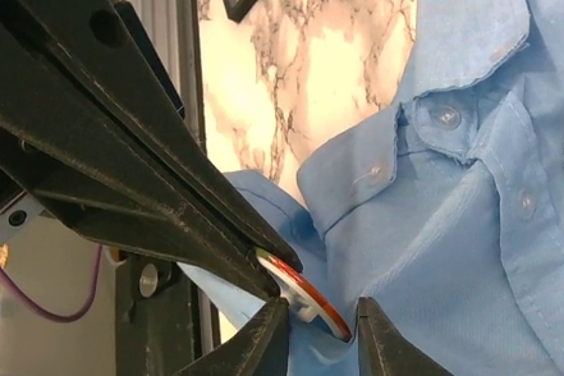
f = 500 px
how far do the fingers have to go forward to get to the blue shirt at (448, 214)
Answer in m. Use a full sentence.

Along the gripper's pointing direction, the blue shirt at (448, 214) lies ahead of the fingertips by 0.043 m.

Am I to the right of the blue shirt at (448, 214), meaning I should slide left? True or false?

False.

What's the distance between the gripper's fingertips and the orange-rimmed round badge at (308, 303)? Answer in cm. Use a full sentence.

Right now, the orange-rimmed round badge at (308, 303) is 1.1 cm from the gripper tips.

